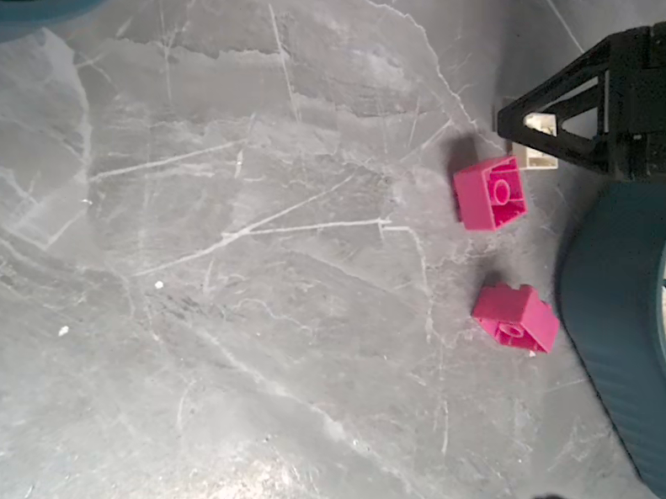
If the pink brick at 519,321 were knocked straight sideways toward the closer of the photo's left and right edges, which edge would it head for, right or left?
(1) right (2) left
1

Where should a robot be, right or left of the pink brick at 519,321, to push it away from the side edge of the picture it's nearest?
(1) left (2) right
2

